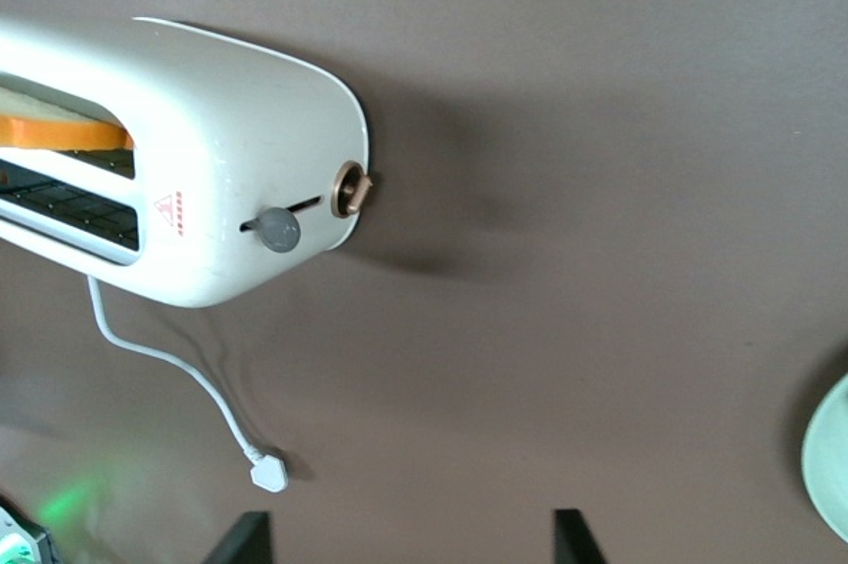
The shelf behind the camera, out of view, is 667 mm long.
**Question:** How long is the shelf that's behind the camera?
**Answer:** The shelf is 667 mm long.

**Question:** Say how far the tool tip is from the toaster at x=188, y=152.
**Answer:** approximately 8.3 inches

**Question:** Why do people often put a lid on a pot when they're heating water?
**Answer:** A lid keeps the heat in, so the water boils sooner.

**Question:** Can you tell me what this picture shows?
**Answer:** A white toaster with a bread-like slice in one slot sits on a brownish surface with its cord unplugged, and part of a pale green round object shows at the right edge.

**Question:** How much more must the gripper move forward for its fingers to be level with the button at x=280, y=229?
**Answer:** approximately 5.6 inches

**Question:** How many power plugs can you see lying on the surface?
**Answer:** There is one plug on the surface.

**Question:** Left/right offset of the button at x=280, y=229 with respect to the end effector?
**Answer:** 3.2 inches left

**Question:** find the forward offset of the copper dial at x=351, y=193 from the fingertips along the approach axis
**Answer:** approximately 9.2 inches

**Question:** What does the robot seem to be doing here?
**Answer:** It seems to be doing a toast-making task, perhaps putting bread in the toaster or taking it out.

